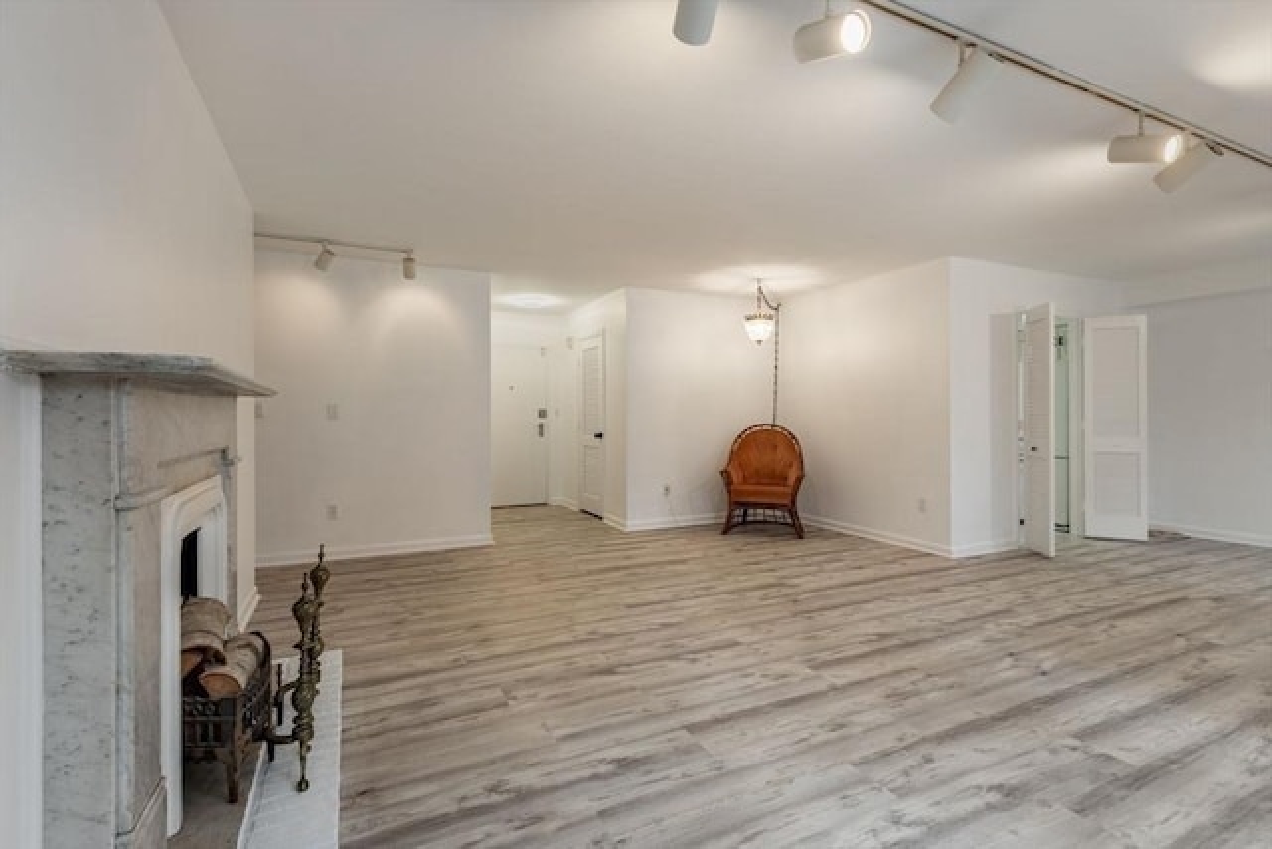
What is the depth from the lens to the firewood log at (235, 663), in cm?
169.5
